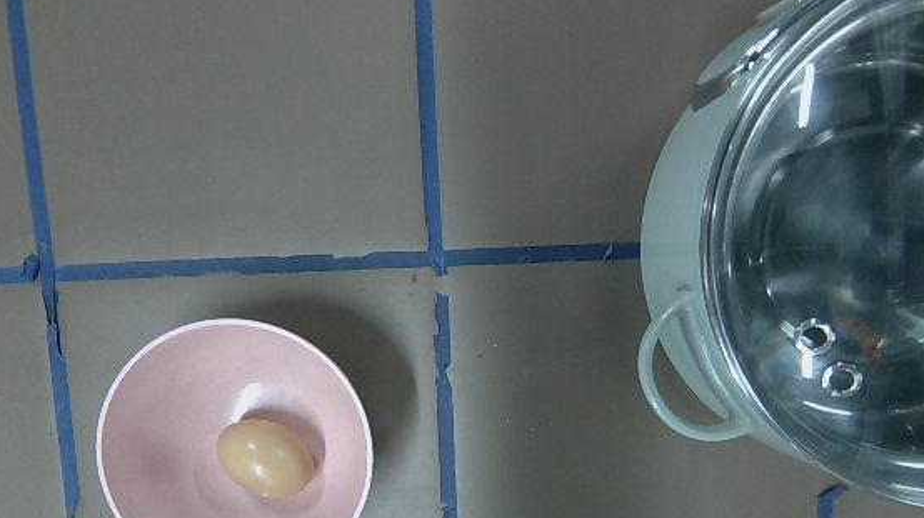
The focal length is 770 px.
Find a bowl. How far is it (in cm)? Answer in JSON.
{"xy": [210, 373], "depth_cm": 46.7}
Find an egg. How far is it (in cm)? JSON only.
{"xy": [262, 455], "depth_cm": 44.9}
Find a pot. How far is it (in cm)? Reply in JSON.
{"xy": [826, 214], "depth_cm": 36.2}
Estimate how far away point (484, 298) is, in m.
0.47
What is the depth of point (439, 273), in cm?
47.2
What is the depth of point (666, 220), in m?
0.40
